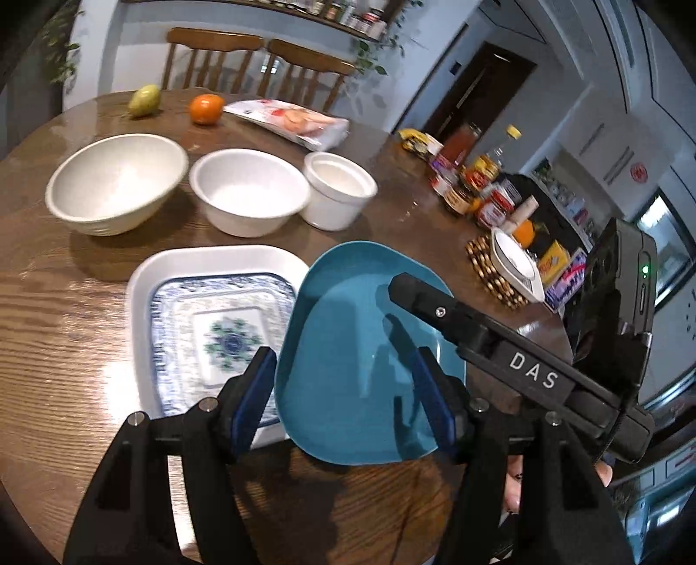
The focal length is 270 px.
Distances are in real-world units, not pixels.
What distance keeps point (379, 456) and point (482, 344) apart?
93 mm

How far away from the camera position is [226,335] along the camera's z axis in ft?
0.56

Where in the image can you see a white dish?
(518, 265)

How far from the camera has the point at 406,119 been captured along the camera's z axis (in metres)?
2.88

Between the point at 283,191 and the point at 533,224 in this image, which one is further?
the point at 533,224

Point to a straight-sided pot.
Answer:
(339,187)

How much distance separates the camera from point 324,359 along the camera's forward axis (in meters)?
0.14

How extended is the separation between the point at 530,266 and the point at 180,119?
2.281ft

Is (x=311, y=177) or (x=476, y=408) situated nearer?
(x=476, y=408)

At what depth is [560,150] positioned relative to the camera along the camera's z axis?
1807 mm

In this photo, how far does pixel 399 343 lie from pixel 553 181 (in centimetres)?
286.8

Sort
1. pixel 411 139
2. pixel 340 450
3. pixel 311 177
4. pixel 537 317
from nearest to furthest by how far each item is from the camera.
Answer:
pixel 340 450 < pixel 311 177 < pixel 537 317 < pixel 411 139

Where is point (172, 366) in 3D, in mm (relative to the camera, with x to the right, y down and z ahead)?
(-114, 53, 140)

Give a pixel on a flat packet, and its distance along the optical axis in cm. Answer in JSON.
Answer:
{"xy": [292, 120], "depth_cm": 37.0}

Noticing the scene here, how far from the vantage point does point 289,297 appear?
215 mm

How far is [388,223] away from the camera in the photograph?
1.228 ft

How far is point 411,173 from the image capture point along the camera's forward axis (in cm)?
56.8

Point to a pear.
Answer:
(145, 101)

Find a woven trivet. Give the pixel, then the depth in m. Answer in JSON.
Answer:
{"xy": [483, 261], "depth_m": 0.413}

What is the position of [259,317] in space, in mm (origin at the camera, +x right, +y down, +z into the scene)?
(-67, 25, 192)

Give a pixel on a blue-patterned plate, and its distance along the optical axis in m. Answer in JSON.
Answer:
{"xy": [226, 330], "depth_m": 0.174}

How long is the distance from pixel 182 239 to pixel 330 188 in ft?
0.49

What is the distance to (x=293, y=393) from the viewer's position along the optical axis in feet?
0.41
